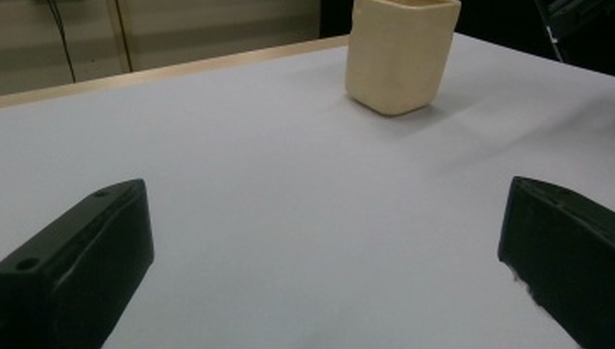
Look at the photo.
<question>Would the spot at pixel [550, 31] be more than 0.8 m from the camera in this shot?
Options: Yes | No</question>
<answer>No</answer>
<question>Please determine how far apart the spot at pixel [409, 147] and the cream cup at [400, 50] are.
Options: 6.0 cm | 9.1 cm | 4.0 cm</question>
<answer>9.1 cm</answer>
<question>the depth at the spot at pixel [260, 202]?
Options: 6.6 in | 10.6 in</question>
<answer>10.6 in</answer>
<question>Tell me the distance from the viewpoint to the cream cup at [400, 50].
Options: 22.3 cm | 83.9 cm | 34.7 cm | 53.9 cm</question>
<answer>34.7 cm</answer>
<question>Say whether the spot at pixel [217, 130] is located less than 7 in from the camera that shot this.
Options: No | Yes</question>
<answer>No</answer>
